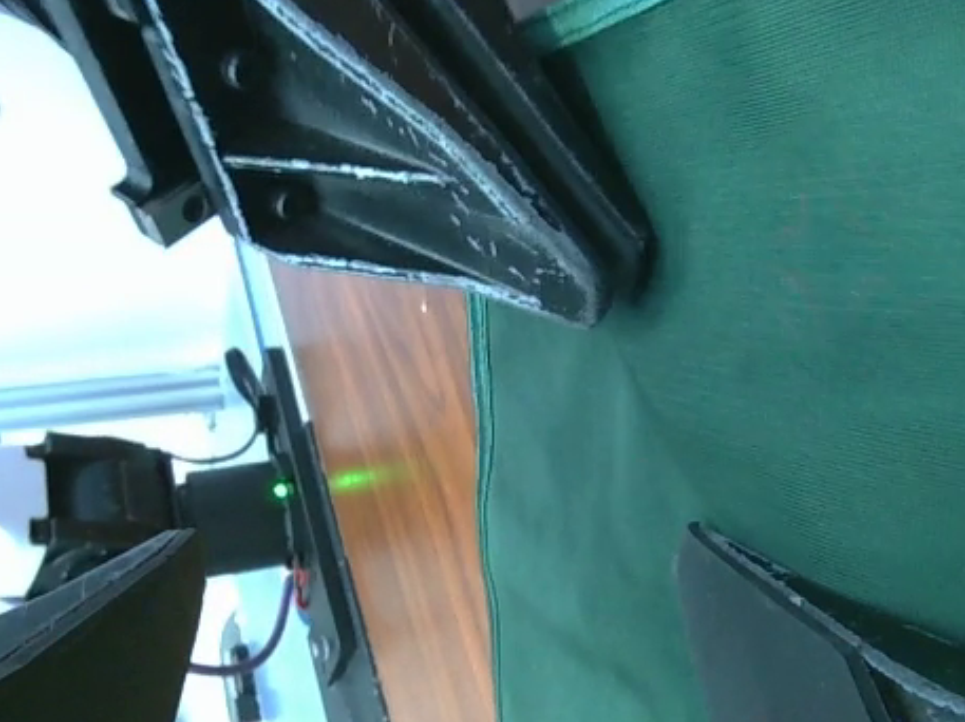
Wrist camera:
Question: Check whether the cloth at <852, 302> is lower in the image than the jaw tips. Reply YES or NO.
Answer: NO

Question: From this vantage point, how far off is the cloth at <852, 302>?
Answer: approximately 11.3 cm

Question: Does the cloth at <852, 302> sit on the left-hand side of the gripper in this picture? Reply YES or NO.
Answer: NO

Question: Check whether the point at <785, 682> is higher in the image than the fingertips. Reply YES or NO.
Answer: NO

